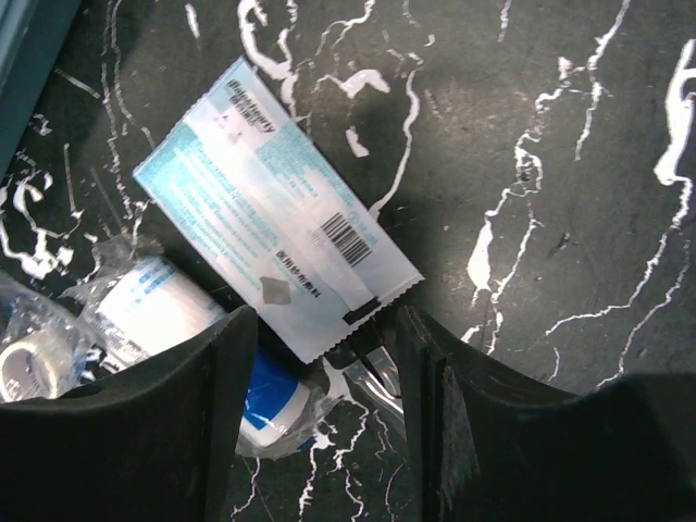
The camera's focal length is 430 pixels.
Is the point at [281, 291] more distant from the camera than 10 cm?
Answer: Yes.
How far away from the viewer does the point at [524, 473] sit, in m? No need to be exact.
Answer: 0.06
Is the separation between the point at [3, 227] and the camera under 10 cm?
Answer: No.
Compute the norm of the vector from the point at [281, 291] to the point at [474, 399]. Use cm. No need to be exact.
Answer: 11
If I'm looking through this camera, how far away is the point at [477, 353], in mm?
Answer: 98
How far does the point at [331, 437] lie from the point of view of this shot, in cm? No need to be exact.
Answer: 20
